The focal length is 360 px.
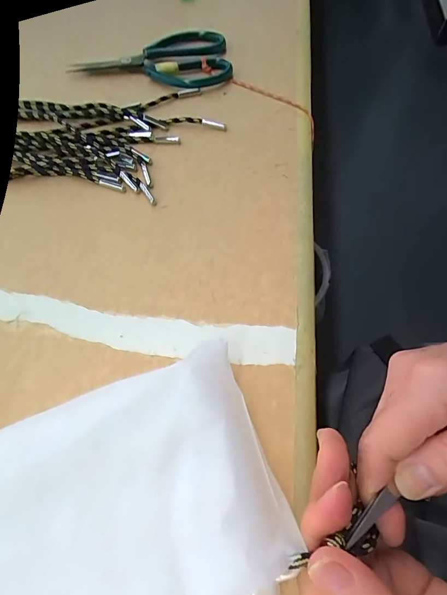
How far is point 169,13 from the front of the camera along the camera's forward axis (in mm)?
548

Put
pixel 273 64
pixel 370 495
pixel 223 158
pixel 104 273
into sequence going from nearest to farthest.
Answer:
pixel 370 495, pixel 104 273, pixel 223 158, pixel 273 64

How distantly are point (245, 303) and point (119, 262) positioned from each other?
0.104 meters

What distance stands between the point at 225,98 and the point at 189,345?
28.3cm

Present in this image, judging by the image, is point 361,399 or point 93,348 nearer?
point 93,348

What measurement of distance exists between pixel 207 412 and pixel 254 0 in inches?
21.44

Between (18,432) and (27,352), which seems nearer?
(18,432)

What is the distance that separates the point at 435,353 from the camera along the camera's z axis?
0.191 meters

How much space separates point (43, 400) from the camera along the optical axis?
0.231 m

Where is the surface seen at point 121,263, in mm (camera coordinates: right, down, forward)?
(-79, -26, 279)

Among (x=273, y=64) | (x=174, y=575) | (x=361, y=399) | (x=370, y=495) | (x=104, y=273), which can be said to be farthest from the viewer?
(x=273, y=64)

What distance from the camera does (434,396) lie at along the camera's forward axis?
17.1cm

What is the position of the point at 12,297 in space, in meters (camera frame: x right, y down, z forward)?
(-0.157, 0.000, 0.267)

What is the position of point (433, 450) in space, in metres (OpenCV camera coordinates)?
(0.101, 0.073, 0.172)

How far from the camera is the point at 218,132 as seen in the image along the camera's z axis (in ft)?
1.168

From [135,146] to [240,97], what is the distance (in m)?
0.130

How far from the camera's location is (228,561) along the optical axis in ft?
0.489

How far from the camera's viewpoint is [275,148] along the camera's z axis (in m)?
0.336

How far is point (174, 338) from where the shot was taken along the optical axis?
24.8cm

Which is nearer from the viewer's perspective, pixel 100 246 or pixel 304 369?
pixel 304 369

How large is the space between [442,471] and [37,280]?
287mm

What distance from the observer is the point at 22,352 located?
0.246 m

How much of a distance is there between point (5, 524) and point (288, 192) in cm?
29.0
